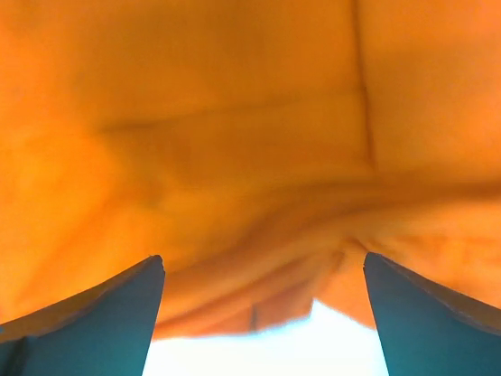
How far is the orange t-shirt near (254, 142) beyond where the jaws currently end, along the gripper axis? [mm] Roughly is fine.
38mm
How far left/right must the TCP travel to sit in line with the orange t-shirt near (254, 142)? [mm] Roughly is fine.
Left: 4mm
